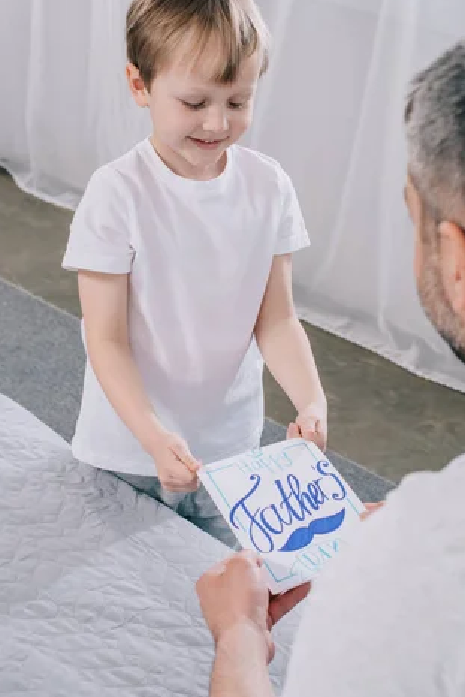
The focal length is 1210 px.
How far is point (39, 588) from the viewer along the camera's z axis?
1.45 m

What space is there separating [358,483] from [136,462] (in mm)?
828

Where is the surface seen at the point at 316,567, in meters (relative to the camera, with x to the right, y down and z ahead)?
(0.09, 0.25, 1.38)

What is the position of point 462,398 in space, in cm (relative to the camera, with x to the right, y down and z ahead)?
(52, 11, 272)

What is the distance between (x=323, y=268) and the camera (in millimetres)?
2946

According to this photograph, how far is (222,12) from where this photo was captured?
1510mm

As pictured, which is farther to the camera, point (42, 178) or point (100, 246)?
point (42, 178)

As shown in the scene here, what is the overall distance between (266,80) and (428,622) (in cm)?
224

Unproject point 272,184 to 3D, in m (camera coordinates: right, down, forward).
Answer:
(0.05, -0.22, 1.64)

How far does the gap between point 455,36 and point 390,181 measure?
14.1 inches

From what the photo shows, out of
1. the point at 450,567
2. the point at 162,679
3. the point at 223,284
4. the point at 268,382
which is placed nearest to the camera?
the point at 450,567

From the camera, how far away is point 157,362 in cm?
163

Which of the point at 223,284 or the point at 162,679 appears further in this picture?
the point at 223,284

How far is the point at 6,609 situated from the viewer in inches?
55.9

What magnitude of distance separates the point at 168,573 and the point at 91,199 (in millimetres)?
482

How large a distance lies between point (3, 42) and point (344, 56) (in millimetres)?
1288

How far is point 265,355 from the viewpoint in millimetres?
1685

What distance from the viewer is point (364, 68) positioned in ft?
9.06

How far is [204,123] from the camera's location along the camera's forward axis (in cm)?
151

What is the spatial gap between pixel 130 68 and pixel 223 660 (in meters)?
0.79

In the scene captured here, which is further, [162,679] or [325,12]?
[325,12]

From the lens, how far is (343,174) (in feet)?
9.46

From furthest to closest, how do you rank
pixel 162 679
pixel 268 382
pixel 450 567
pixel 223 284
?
pixel 268 382 → pixel 223 284 → pixel 162 679 → pixel 450 567
